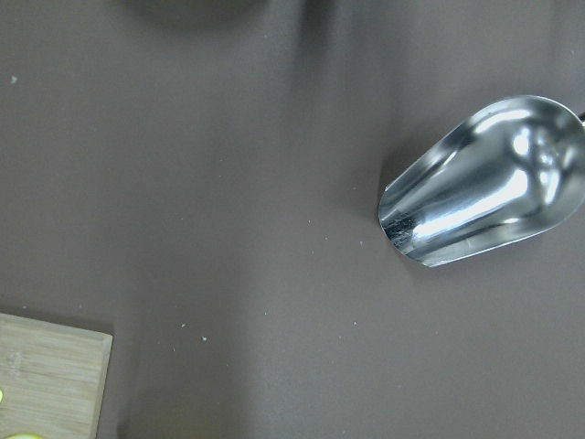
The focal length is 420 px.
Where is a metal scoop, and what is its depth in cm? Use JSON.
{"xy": [503, 178], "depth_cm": 30.3}
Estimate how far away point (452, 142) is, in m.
0.302
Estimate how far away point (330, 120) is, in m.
0.324
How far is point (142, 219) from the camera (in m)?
0.325
